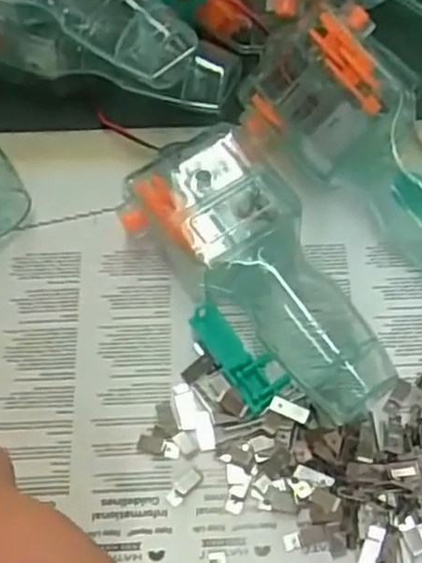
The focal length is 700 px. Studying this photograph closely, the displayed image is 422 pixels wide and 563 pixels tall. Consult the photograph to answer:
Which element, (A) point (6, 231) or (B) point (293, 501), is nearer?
(B) point (293, 501)

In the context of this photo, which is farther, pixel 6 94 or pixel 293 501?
pixel 6 94

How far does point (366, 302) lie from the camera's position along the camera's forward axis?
26.7 cm

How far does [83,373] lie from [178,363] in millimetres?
35

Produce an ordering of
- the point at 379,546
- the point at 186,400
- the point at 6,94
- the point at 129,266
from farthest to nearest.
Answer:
the point at 6,94, the point at 129,266, the point at 186,400, the point at 379,546

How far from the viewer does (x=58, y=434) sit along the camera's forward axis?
0.25 m

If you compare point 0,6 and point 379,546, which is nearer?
point 379,546

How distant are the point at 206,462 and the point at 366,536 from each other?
0.06 m

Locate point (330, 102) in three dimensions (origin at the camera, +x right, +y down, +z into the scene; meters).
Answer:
(0.046, -0.069, 0.269)

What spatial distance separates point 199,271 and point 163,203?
3.0cm

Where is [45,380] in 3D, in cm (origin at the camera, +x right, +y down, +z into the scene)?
(-6.0, 3.6, 25.7)

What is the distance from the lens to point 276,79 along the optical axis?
27.7cm

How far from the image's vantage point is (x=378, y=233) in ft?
0.91

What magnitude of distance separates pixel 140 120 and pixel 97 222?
5.2cm

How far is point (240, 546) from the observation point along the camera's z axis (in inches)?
9.00

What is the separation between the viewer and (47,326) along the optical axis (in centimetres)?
26.6

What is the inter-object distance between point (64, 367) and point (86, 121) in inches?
4.37

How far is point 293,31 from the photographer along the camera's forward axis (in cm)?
27.2

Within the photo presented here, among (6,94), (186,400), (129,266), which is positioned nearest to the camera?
(186,400)

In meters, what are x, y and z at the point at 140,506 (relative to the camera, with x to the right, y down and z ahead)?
(-0.024, 0.076, 0.235)

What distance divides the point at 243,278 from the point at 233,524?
0.278 ft

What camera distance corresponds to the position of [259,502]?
0.23 metres

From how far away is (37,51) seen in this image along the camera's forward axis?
29.5 cm
